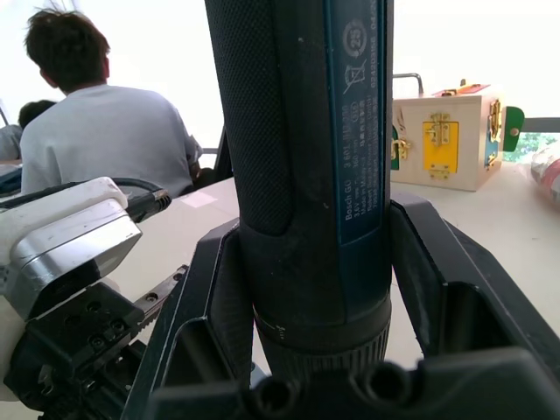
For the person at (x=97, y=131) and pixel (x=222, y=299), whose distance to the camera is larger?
person at (x=97, y=131)

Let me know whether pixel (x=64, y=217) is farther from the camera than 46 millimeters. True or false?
True

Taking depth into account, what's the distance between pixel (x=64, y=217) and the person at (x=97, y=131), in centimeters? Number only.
91.4

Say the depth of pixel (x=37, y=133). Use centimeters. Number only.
87.3

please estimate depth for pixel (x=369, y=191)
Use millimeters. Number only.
71

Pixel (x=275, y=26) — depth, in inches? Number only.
2.3

